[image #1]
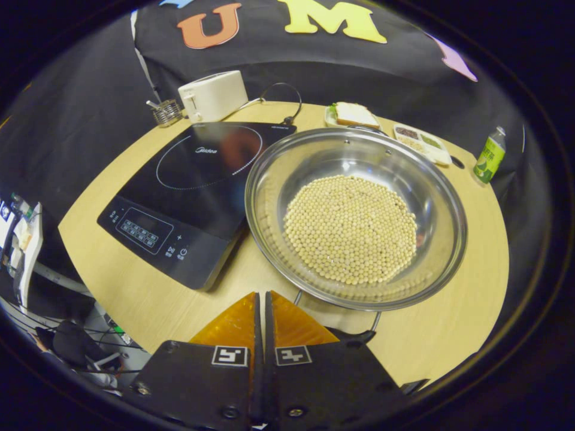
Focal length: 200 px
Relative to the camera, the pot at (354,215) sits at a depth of 25.5 cm.
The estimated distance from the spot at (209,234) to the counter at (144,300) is 15.0 cm.
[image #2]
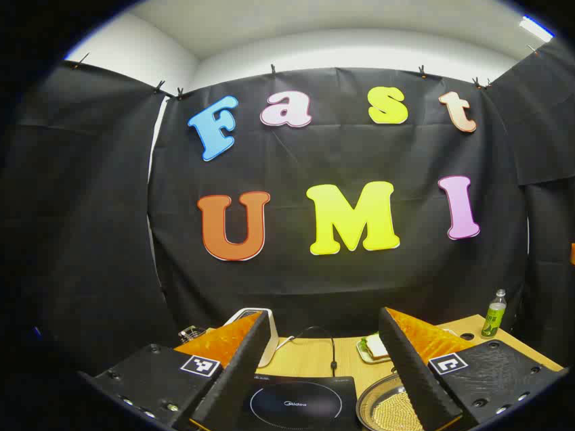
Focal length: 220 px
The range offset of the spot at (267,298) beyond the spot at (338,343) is 17.9 cm.
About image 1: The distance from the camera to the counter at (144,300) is 18.2 cm.
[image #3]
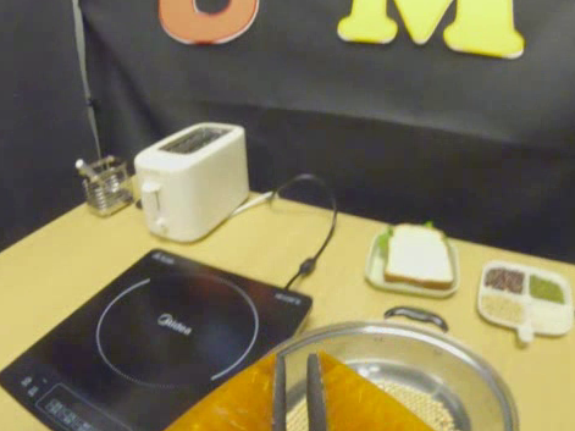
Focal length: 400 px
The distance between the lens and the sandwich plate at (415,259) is 57.9 cm.
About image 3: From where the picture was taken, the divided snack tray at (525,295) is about 51.7 cm away.
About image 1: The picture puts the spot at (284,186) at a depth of 26.1 cm.
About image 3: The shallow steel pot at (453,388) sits 37.3 cm from the camera.
